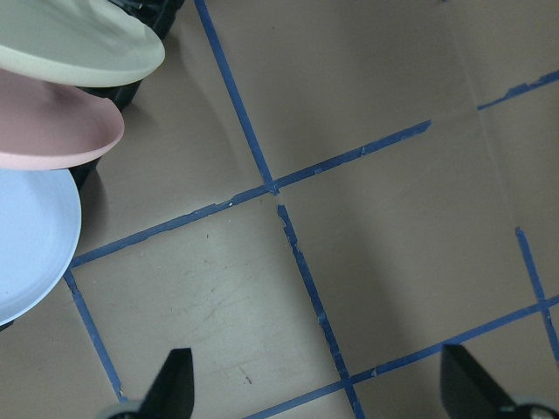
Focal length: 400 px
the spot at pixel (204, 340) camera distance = 44.9cm
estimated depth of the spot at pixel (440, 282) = 45.4cm
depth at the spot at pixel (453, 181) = 44.2cm
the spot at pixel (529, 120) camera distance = 43.9cm
